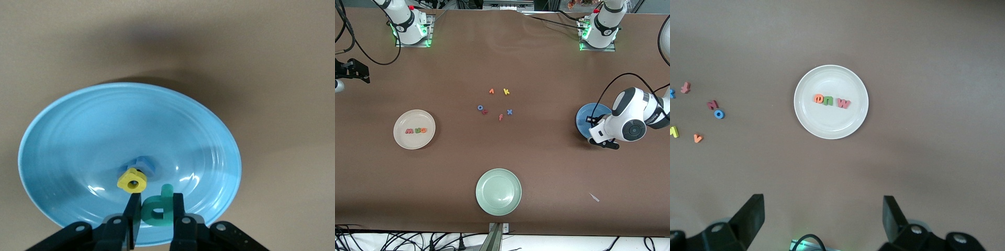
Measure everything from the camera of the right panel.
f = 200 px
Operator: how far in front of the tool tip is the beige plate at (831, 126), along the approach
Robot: Still 0.416 metres.
